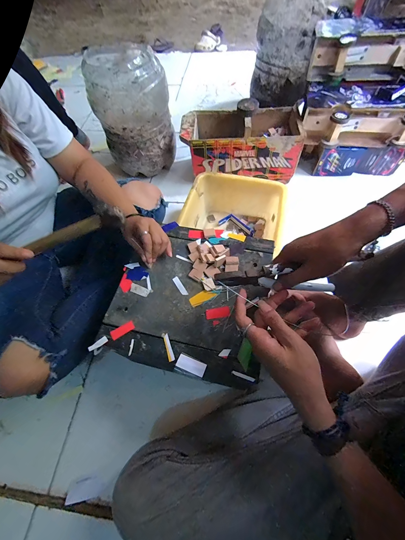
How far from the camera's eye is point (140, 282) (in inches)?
17.42

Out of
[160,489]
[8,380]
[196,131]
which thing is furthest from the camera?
[196,131]

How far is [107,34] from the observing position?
1.87 meters

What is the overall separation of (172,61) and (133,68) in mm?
918

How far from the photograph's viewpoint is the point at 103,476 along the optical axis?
0.46m

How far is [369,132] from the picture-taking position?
2.293 feet

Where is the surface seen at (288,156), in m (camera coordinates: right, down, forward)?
(0.272, -0.358, 0.728)

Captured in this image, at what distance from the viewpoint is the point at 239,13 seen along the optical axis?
1.73 meters

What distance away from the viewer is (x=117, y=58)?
696mm

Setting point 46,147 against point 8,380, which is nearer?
point 8,380

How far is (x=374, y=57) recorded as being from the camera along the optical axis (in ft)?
2.22

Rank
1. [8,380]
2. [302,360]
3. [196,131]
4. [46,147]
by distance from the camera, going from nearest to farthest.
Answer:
1. [302,360]
2. [8,380]
3. [46,147]
4. [196,131]

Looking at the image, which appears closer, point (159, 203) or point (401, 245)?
point (401, 245)

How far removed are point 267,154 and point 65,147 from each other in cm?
55.9

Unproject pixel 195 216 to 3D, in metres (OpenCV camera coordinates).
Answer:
(-0.022, -0.164, 0.708)

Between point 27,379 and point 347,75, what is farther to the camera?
point 347,75

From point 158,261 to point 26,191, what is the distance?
291 mm

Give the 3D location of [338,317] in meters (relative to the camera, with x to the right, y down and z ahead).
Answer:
(0.300, 0.104, 0.511)

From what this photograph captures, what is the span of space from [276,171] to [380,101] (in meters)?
0.31

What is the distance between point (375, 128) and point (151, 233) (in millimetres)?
750

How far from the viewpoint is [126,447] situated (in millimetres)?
481

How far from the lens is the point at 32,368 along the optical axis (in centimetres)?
39.2

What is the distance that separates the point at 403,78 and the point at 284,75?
36.5cm
